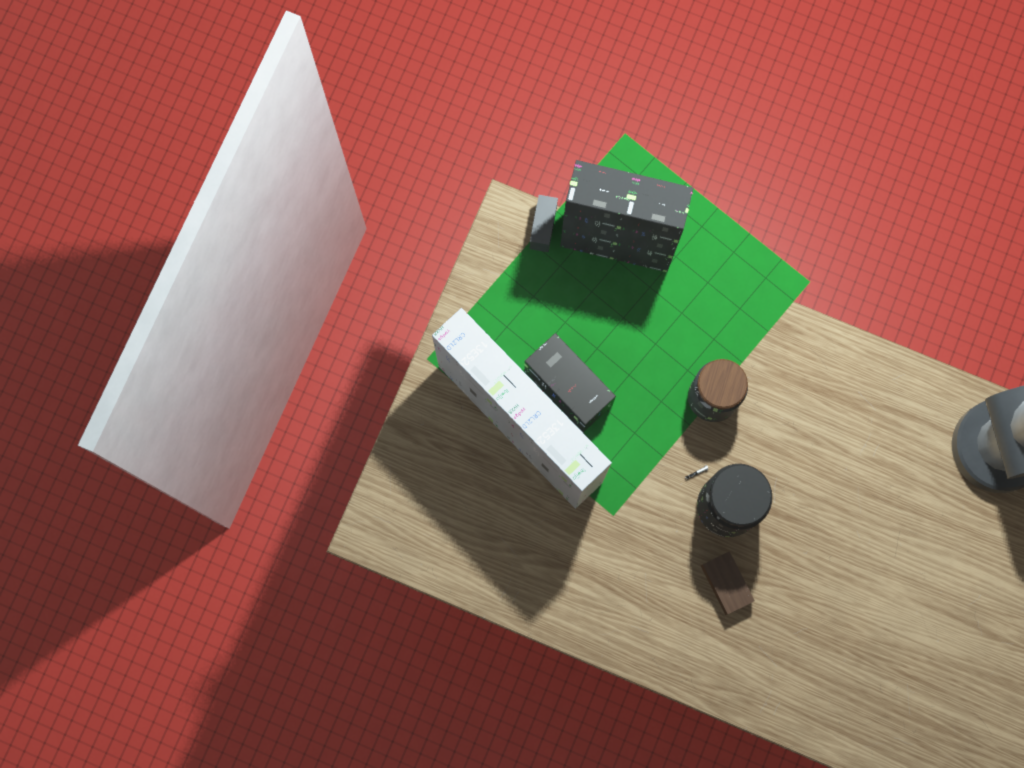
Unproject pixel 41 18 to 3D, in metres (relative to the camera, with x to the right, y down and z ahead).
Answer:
(-0.912, -0.708, 3.099)

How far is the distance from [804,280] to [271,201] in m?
0.779

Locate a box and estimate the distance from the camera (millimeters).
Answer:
(519, 408), 2080 millimeters

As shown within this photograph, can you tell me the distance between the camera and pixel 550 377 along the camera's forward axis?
2223 millimetres

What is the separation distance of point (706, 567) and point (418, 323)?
95.7 centimetres

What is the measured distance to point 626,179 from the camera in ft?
6.961

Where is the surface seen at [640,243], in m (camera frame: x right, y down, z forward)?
(0.178, -0.195, 2.221)

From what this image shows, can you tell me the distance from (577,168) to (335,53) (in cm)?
111.0

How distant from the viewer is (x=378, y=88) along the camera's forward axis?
3.073 m

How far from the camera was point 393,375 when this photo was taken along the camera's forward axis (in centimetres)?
296.9

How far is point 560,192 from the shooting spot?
303.5cm

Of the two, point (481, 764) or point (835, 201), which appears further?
point (835, 201)

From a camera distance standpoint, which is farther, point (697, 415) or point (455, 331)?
point (697, 415)

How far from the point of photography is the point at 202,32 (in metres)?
3.094

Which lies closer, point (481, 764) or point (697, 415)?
point (697, 415)

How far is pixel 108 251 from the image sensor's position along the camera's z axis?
3.012 m

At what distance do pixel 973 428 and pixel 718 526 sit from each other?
399 millimetres

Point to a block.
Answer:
(727, 583)

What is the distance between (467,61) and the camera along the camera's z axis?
10.117ft
